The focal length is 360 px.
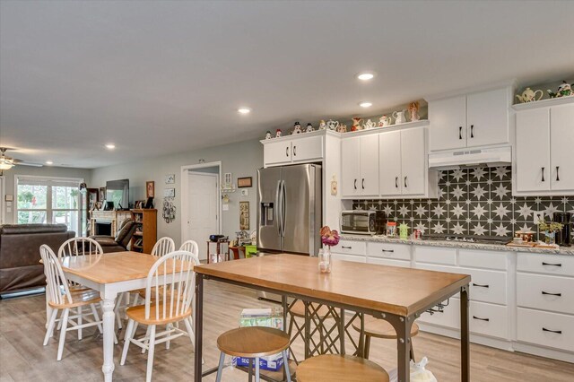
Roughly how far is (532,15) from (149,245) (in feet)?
25.0

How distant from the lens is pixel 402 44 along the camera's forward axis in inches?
99.6

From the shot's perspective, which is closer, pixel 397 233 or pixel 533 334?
pixel 533 334

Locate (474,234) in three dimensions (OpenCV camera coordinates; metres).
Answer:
(1.96, 0.45, 3.74)

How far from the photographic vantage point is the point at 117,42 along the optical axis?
248 centimetres

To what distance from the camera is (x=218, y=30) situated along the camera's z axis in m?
2.31

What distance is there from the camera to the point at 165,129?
533cm

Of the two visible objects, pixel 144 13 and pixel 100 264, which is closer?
pixel 144 13

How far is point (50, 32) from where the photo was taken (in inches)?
92.0

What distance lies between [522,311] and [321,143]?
261 cm

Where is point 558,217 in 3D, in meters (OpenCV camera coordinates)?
(2.40, 0.23, 3.18)

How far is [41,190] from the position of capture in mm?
9688

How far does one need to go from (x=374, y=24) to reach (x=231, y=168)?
4503mm

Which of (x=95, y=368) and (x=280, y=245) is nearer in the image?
(x=95, y=368)

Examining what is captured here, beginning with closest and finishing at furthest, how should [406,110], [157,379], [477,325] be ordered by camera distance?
[157,379], [477,325], [406,110]

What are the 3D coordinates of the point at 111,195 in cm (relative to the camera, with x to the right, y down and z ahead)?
(-447, 13, 916)

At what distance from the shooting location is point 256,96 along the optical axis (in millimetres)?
3715

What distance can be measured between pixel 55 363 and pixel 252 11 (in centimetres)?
301

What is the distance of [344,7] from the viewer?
2.05m

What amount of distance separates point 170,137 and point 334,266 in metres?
4.62

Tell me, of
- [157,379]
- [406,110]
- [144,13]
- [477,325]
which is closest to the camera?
[144,13]

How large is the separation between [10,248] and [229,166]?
11.0ft

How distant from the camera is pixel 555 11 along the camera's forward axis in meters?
2.09
